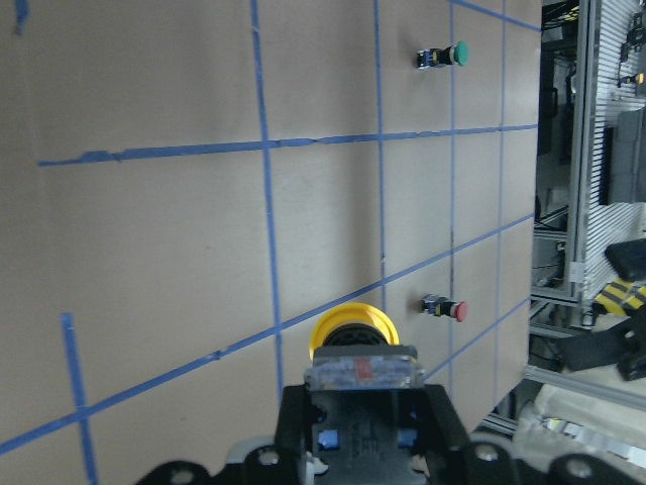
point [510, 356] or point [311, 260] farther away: Point [510, 356]
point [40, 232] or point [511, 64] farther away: Point [511, 64]
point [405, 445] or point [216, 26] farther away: Point [216, 26]
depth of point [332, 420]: 5.2 inches
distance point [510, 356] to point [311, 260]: 34.2 inches
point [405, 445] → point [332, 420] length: 0.9 inches
